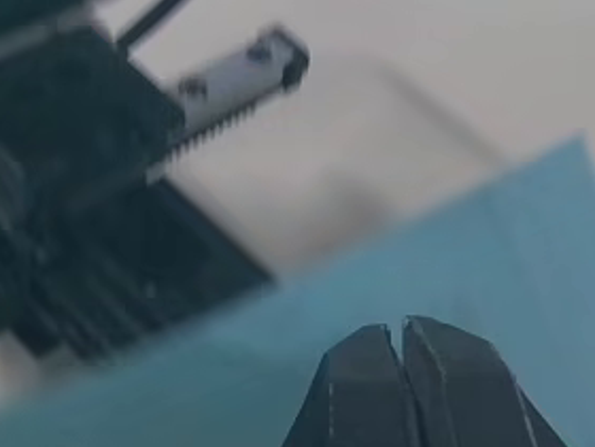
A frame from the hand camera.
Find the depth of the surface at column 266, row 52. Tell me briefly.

It's roughly 16.9 cm from the lens.

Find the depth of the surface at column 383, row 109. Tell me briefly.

It's roughly 24.7 cm from the lens.

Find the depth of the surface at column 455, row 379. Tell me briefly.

It's roughly 7.5 cm from the lens.

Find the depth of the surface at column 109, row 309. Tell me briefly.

It's roughly 15.3 cm from the lens.

